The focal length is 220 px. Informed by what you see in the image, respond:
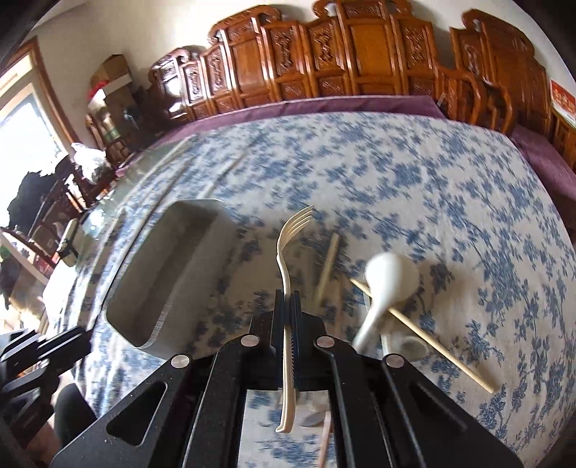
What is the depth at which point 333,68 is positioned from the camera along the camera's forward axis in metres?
0.86

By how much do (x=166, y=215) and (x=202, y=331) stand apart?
0.609ft

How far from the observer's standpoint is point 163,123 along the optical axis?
4.780 feet

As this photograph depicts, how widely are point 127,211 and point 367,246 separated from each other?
564 mm

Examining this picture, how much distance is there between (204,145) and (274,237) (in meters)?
0.47

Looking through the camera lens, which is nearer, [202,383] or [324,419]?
[202,383]

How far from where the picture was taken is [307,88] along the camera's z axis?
98.6cm

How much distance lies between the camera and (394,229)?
0.802 ft

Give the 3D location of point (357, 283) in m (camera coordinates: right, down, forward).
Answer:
(0.070, 0.040, 0.211)

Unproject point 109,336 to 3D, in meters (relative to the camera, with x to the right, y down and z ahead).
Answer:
(-0.280, 0.147, 0.242)

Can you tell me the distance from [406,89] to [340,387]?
1.24m

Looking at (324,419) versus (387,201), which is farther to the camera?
(387,201)

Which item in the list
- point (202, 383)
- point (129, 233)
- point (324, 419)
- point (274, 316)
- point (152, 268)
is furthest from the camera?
point (129, 233)

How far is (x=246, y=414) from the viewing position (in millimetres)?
157

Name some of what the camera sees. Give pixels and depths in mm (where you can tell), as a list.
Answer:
- pale bamboo chopstick [446,356]: 137 mm
- cream-coloured plastic fork [288,273]
- white ceramic soup spoon [385,284]: 178 mm

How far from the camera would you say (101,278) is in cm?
33.4

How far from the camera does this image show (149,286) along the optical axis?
0.917ft

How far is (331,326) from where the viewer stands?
0.642 ft
